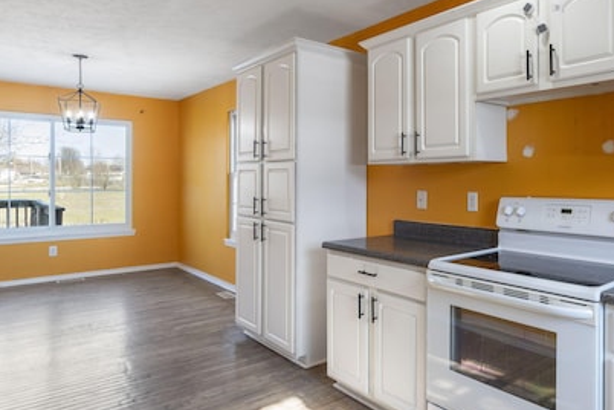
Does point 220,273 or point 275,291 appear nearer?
point 275,291

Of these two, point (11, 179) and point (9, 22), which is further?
point (11, 179)

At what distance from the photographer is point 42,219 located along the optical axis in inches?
257

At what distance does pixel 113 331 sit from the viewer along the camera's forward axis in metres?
4.42

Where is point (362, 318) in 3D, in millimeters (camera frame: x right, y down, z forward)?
(337, 666, 2689)

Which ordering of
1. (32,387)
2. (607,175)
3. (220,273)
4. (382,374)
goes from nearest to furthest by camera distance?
(607,175)
(382,374)
(32,387)
(220,273)

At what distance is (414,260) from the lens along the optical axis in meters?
2.29

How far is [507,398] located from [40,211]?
249 inches

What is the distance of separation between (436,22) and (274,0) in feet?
3.92

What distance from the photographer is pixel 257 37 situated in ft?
13.0

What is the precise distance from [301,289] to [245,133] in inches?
56.7

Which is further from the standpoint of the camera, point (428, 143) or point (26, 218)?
point (26, 218)

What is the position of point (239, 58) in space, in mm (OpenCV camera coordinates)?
(-646, -1451, 4686)

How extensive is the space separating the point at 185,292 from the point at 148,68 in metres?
2.56

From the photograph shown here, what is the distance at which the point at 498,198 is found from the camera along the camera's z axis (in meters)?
2.54

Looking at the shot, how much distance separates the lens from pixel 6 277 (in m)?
6.27

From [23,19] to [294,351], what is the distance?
10.4ft

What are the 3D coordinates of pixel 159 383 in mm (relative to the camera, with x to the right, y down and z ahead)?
(-949, 1177, 3268)

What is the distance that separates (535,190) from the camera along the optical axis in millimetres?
2339

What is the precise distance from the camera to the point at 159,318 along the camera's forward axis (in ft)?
15.5

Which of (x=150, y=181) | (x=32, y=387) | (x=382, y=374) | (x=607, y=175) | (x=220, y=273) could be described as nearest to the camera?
(x=607, y=175)

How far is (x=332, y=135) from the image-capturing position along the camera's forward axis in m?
3.42

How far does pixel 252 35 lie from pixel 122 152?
12.3ft
